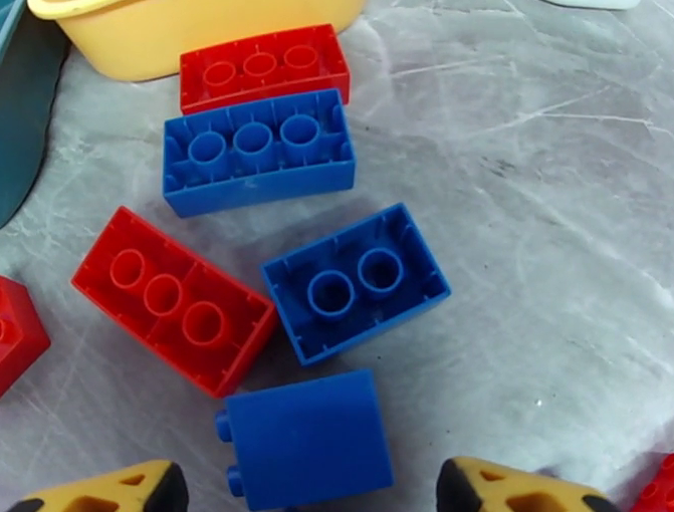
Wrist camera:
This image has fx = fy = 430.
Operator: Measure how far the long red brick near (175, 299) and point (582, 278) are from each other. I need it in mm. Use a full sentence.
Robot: Going straight from the long red brick near (175, 299) to point (582, 278) covers 149 mm.
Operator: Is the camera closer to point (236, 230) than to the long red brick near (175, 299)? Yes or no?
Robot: no
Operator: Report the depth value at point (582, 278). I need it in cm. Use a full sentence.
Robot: The distance between the lens and point (582, 278) is 14.5 cm.
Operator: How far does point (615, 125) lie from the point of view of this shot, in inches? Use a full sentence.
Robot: Point (615, 125) appears at a camera distance of 6.7 in.
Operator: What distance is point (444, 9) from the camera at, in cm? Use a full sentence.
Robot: Point (444, 9) sits 19.0 cm from the camera.
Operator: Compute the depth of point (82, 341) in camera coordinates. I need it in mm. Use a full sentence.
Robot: Point (82, 341) lies at roughly 135 mm from the camera.
